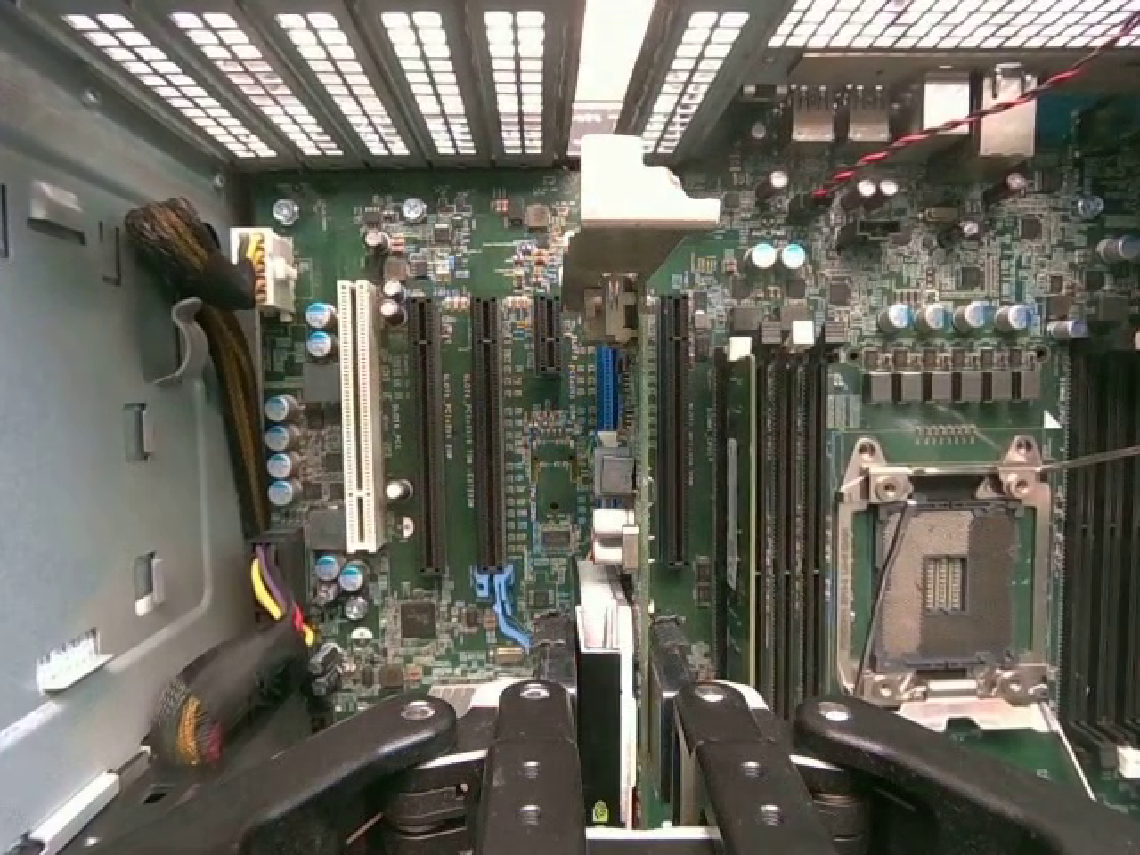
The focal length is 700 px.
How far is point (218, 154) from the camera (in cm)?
20.6
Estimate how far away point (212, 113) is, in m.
0.179
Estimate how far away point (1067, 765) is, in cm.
24.6
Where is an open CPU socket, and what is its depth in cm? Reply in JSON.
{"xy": [943, 579], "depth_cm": 24.3}
